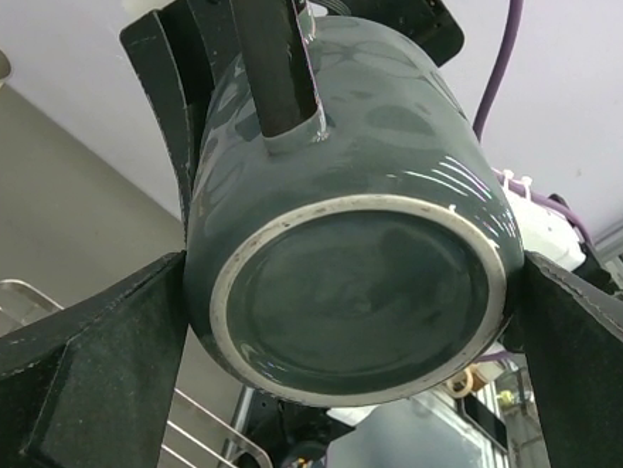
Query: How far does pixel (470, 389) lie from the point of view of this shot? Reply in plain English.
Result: From where the picture was taken, pixel (470, 389) is about 40.9 in away.
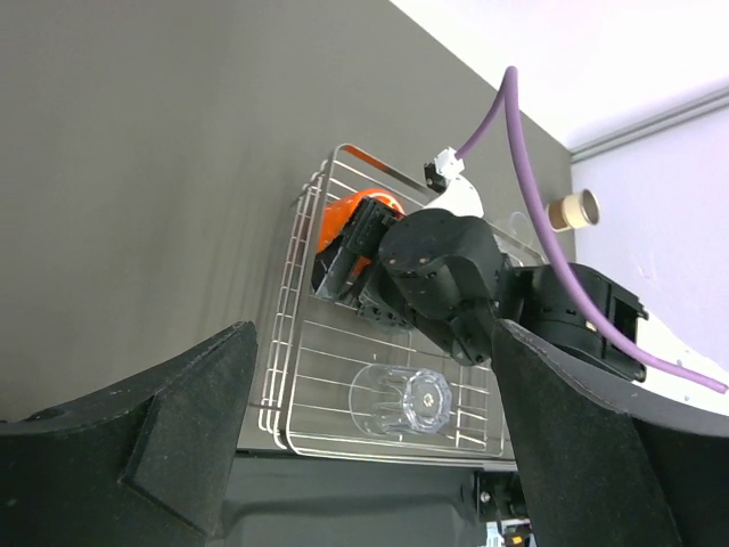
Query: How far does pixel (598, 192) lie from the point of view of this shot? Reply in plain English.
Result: From where the picture was taken, pixel (598, 192) is about 41.7 in away.
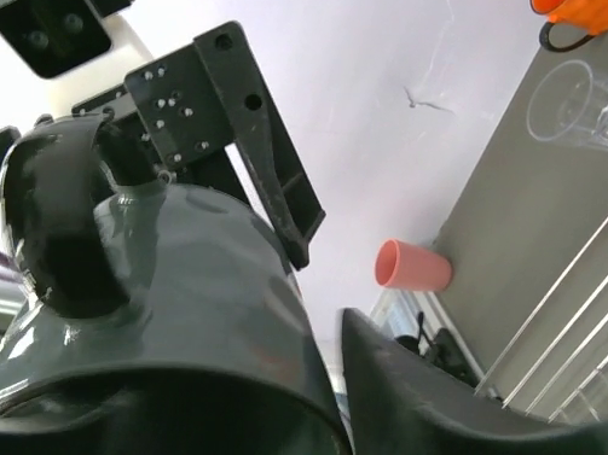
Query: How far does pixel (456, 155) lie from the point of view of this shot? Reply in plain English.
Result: From where the picture was taken, pixel (456, 155) is about 33.0 in away.
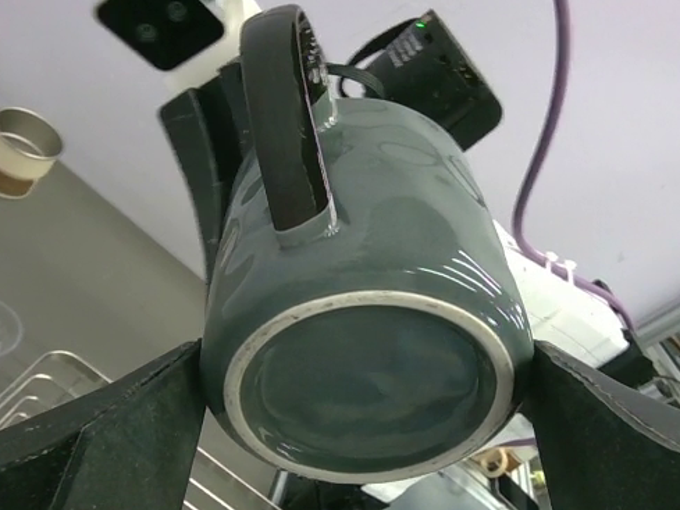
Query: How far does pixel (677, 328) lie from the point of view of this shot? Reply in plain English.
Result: From where the picture was taken, pixel (677, 328) is about 30.4 in away.
